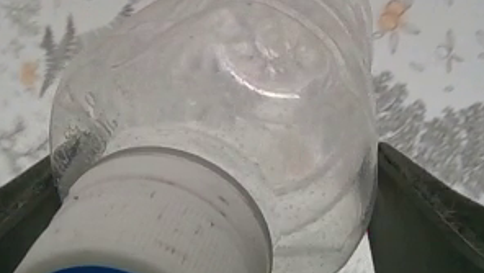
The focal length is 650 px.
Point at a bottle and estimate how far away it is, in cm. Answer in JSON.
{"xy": [215, 128], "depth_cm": 11.4}
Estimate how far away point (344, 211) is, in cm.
12.6
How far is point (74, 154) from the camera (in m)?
0.12
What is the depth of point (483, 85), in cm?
32.2
